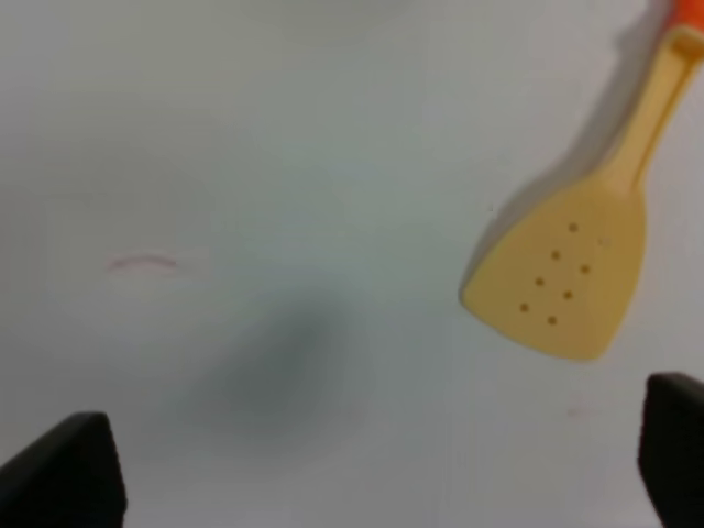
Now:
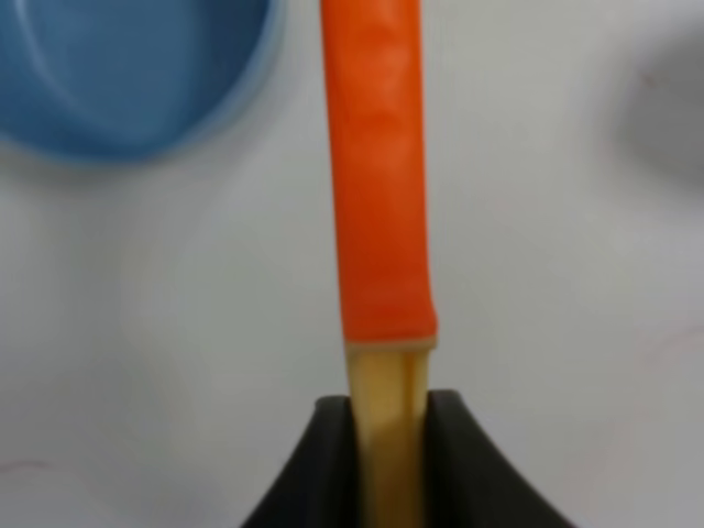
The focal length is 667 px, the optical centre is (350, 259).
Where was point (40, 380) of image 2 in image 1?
[218, 169]
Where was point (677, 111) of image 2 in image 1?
out of view
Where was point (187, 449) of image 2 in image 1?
[369, 282]
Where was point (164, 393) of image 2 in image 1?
[356, 212]
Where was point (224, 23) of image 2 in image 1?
out of view
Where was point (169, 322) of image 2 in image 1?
[379, 129]
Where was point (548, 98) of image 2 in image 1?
out of view
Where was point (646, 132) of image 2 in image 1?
out of view
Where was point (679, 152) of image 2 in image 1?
out of view
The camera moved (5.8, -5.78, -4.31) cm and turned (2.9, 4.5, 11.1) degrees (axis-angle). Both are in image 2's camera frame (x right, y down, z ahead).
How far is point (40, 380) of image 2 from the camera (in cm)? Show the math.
Match in image 1: (218, 169)
Lens distortion: small
With the camera's turn undone = (218, 169) rotated by (-2.9, -4.5, -11.1) degrees = (152, 234)
Shift in y = 234 - 380 = -146 px
Pixels from centre = 234 - 259 = -25 px
Depth = (focal length * move down - pixels from centre * move ahead) / shift = (667 * (-5.78) - (-25) * (-4.31)) / (-146) = (-3855.26 - 107.75) / (-146) = -3963.01 / (-146) = 27.1 cm
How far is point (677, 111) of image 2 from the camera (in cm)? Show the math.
Match in image 1: out of view, so can't triangulate
Depth ~ 25.9 cm
